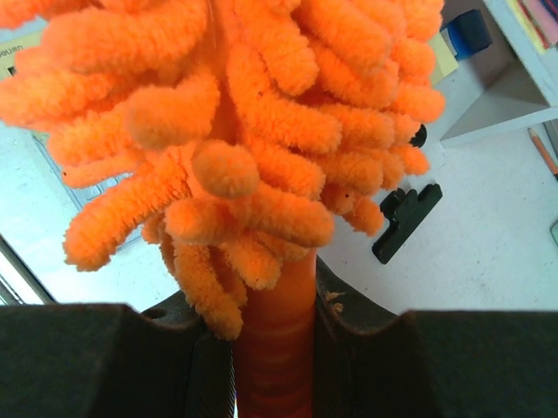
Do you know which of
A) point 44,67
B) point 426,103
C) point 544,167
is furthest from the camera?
point 544,167

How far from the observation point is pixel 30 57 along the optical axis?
6.0 cm

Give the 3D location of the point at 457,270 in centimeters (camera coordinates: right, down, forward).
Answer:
(19.0, 6.1, 36.4)

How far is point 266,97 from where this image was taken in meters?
0.07

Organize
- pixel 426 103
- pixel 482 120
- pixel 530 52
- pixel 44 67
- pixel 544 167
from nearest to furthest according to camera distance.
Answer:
pixel 44 67 → pixel 426 103 → pixel 530 52 → pixel 482 120 → pixel 544 167

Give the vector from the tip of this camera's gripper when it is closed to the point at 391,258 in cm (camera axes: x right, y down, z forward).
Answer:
(11.4, 2.7, 19.0)

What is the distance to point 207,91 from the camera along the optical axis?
63 millimetres

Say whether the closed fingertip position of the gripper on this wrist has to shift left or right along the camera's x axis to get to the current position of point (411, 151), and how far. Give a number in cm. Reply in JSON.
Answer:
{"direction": "right", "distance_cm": 3.8}

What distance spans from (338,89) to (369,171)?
0.02m

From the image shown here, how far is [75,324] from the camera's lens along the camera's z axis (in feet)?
0.12

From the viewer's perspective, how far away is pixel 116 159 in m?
0.07

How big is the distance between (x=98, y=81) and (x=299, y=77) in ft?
0.12

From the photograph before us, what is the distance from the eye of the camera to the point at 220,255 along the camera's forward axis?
0.08 m

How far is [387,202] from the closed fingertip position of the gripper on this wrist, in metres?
0.22

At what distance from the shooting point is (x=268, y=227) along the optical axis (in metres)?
0.07

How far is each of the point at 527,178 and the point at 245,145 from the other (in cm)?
45.1

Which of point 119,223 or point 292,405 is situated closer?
point 119,223

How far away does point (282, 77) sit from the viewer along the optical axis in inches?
2.49

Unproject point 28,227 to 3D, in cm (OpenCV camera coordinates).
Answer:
(-17.9, 1.1, 24.6)

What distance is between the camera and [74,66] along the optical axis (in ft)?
0.18

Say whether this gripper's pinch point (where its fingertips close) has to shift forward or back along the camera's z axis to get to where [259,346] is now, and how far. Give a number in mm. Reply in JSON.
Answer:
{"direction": "back", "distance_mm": 55}

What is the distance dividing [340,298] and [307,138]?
47 millimetres

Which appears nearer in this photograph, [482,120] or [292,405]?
[292,405]

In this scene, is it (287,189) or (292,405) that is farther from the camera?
(292,405)

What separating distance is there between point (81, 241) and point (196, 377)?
1.40 inches

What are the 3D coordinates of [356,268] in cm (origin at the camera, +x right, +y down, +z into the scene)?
(7.4, 5.3, 32.7)

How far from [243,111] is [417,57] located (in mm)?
44
